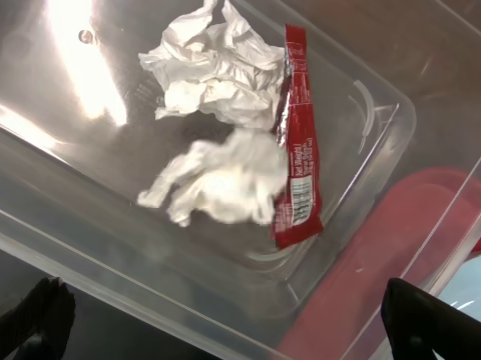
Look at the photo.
### Which side of the frame should the red-and-white wrapper at <298, 225> be slid toward to align with the gripper?
Left

### Which horizontal direction does the red-and-white wrapper at <298, 225> take toward the white tissue at <214, 65> in this image, right or left?
Left

### Moving forward 0.2 m, would the gripper's fingertips stop short of the red-and-white wrapper at <298, 225>?
No

### Down or up in the picture: which way must the white tissue at <214, 65> go to end up at the red-and-white wrapper at <298, 225>?
Down

